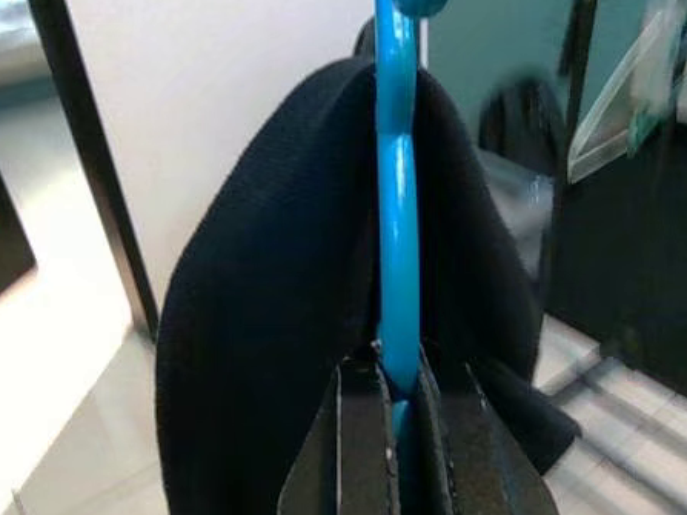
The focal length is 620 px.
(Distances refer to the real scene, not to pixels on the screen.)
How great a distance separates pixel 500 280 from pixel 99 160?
3.217 feet

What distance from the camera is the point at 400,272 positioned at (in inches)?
3.68

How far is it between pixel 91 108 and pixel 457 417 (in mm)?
1000

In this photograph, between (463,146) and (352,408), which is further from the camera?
(463,146)

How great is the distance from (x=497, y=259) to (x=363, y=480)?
0.214ft

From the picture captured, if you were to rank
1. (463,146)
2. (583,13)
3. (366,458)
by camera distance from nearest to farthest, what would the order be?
(366,458), (463,146), (583,13)

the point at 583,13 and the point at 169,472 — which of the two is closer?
the point at 169,472

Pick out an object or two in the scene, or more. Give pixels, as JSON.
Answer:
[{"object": "hanger", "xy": [394, 146]}]

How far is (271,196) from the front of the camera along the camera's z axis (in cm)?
11.4

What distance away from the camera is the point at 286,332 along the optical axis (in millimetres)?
118

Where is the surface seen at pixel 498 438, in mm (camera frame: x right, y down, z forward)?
(19, 23, 77)

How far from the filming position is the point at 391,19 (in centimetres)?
9.4

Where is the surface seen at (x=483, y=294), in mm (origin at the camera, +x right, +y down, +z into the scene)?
(28, 8, 125)

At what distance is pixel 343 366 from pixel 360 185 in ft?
0.120

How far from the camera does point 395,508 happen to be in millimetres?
67

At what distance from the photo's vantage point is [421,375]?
0.089 meters

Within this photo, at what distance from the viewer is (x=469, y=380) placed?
0.087m

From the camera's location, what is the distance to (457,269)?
0.122m
